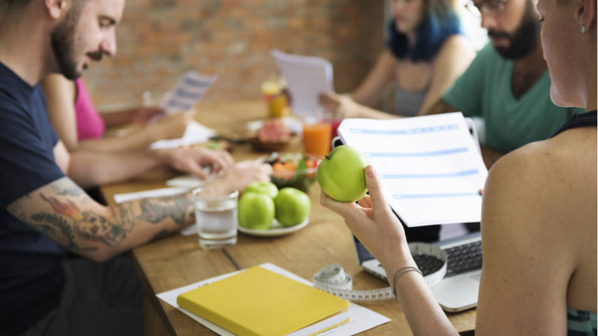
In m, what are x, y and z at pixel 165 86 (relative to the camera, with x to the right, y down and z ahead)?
(-1.20, -0.73, 5.11)

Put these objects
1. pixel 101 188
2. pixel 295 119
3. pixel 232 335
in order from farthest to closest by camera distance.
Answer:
pixel 295 119 → pixel 101 188 → pixel 232 335

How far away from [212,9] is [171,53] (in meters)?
0.53

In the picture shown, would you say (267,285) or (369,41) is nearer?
(267,285)

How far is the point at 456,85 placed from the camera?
89.8 inches

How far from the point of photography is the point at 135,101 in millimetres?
5031

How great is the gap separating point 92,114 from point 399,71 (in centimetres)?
158

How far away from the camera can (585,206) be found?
658 millimetres

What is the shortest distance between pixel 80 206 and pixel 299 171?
56cm

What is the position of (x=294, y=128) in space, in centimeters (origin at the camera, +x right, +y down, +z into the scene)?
(-2, -17, 245)

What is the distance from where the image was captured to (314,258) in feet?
3.92

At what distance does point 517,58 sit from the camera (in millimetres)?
1937

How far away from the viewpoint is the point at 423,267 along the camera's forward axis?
1071 mm

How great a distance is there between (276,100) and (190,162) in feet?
3.68

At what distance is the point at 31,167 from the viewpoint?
4.15 ft

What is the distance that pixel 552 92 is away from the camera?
0.81 m

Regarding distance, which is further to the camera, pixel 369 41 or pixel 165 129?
pixel 369 41

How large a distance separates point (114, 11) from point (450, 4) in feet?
5.81

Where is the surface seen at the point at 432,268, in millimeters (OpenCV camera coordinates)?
(250, 188, 1064)

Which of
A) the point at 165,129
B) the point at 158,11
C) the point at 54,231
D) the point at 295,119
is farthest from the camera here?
the point at 158,11

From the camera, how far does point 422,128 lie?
115cm

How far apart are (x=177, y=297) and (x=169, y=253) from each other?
0.87 ft

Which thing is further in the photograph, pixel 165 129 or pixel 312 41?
pixel 312 41
